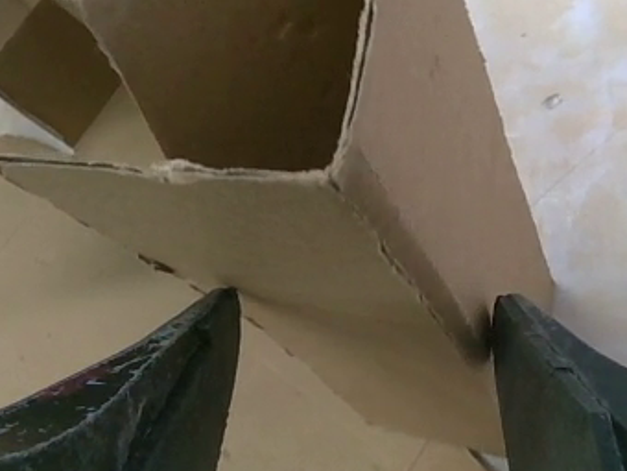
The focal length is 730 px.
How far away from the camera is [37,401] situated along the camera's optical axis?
0.305ft

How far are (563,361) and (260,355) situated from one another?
19.9 cm

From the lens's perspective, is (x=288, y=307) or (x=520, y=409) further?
(x=288, y=307)

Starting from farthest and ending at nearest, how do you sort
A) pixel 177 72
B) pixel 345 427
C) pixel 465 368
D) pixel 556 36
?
pixel 556 36, pixel 345 427, pixel 465 368, pixel 177 72

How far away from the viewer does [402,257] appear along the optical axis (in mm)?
106

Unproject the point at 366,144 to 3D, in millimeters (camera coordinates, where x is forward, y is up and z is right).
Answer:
(92, 12, 7)

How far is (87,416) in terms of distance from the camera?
0.281 ft

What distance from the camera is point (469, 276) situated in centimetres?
13.7

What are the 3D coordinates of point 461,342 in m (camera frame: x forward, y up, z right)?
(0.135, -0.020, 0.028)

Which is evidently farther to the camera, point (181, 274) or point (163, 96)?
point (181, 274)

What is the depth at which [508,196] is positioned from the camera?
0.172 meters

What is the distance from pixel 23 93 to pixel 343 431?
21.7 cm

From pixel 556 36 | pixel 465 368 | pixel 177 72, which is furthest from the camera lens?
pixel 556 36

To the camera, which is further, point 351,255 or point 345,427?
point 345,427

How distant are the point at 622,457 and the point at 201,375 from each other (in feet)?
0.227

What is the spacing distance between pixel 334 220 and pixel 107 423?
37 mm

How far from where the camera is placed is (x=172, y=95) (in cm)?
10.3

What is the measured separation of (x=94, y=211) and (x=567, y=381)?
8.3cm

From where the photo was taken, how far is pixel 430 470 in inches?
9.54

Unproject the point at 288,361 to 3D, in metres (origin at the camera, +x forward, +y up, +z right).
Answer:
(0.285, -0.049, -0.009)

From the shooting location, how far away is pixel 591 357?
105 mm

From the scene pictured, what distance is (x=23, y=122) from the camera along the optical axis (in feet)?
1.397

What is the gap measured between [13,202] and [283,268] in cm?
31.7
